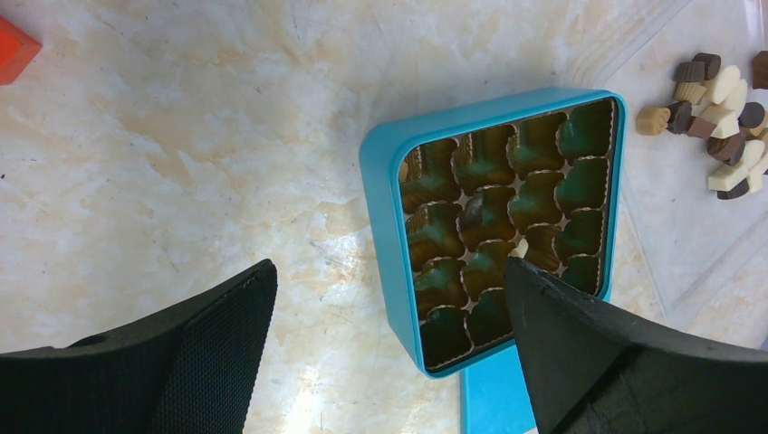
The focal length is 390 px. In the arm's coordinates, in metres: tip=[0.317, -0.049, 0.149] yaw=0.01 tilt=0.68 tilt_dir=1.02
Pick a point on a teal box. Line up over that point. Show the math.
Teal box: at (393, 139)
Spot straight below the gripper: (312, 191)
Gap right in the picture ≈ 0.040 m
Gap up in the picture ≈ 0.037 m
Picture right, in the arm's axes = (cos(yaw), sin(yaw)) = (cos(0.01), sin(0.01)) = (1.000, 0.010)
Picture up, in the arm's axes = (-sin(yaw), cos(yaw)) = (-0.010, 1.000)
Move = gap right × picture right + gap up × picture up = 0.040 × (1.000, 0.010) + 0.037 × (-0.010, 1.000) = (0.040, 0.037) m
Goal = tip + move = (0.317, -0.049) + (0.040, 0.037) = (0.357, -0.012) m
Distance to move = √(0.040² + 0.037²) = 0.054 m
Lined up already (within 0.02 m)? 0.054 ≥ 0.02, so no
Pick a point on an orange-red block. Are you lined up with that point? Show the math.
Orange-red block: at (23, 54)
Spot straight below the gripper: (312, 191)
Gap right in the picture ≈ -0.134 m
Gap up in the picture ≈ 0.081 m
Picture right, in the arm's axes = (cos(yaw), sin(yaw)) = (cos(0.01), sin(0.01)) = (1.000, 0.010)
Picture up, in the arm's axes = (-sin(yaw), cos(yaw)) = (-0.010, 1.000)
Move = gap right × picture right + gap up × picture up = -0.134 × (1.000, 0.010) + 0.081 × (-0.010, 1.000) = (-0.135, 0.080) m
Goal = tip + move = (0.317, -0.049) + (-0.135, 0.080) = (0.182, 0.031) m
Distance to move = √((-0.135)² + 0.080²) = 0.157 m
Lined up (within 0.02 m)? 0.157 ≥ 0.02, so no
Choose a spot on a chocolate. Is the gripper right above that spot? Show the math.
Chocolate: at (681, 108)
Spot straight below the gripper: (312, 191)
Gap right in the picture ≈ 0.336 m
Gap up in the picture ≈ 0.052 m
Picture right, in the arm's axes = (cos(yaw), sin(yaw)) = (cos(0.01), sin(0.01)) = (1.000, 0.010)
Picture up, in the arm's axes = (-sin(yaw), cos(yaw)) = (-0.010, 1.000)
Move = gap right × picture right + gap up × picture up = 0.336 × (1.000, 0.010) + 0.052 × (-0.010, 1.000) = (0.335, 0.055) m
Goal = tip + move = (0.317, -0.049) + (0.335, 0.055) = (0.652, 0.006) m
Distance to move = √(0.335² + 0.055²) = 0.339 m
Lined up (within 0.02 m)? 0.339 ≥ 0.02, so no
